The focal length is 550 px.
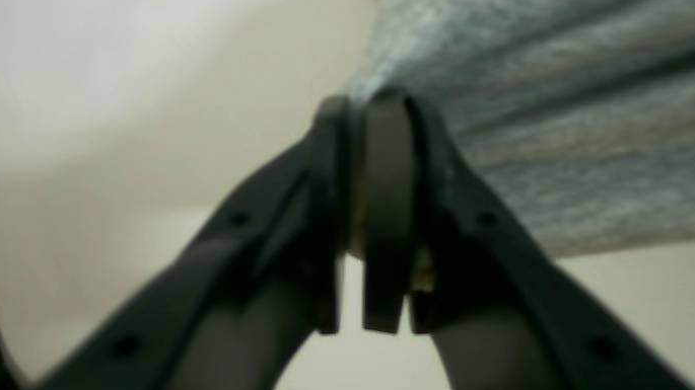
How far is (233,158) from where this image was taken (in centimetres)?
25.7

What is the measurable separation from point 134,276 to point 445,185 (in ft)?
0.81

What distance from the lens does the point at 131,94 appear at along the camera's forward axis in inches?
10.88

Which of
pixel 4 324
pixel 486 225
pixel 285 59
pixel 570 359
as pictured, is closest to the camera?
pixel 570 359

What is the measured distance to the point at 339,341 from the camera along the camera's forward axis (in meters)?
0.25

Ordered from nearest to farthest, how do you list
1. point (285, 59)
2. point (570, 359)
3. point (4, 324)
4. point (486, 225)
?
1. point (570, 359)
2. point (486, 225)
3. point (285, 59)
4. point (4, 324)

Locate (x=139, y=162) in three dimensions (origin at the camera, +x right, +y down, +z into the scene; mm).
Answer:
(-104, -17, 282)

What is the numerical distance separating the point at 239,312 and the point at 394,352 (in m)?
0.17

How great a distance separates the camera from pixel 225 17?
0.24 metres

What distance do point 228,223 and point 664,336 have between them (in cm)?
17.1

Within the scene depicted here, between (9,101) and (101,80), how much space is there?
0.224ft

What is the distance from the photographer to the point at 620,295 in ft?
0.63

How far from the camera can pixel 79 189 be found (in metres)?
0.30

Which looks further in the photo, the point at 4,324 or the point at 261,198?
the point at 4,324

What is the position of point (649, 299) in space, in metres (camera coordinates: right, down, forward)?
(0.105, 0.036, 0.189)

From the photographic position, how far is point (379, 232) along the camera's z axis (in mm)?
90

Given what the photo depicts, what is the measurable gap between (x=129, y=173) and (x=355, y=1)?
0.15 meters

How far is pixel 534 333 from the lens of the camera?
0.218ft

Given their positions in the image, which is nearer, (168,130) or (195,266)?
(195,266)

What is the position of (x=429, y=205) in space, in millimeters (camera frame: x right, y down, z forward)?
(14, 2, 94)

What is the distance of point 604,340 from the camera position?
0.209ft

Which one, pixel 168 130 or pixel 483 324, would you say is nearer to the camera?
pixel 483 324

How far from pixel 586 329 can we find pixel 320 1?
18.9 cm
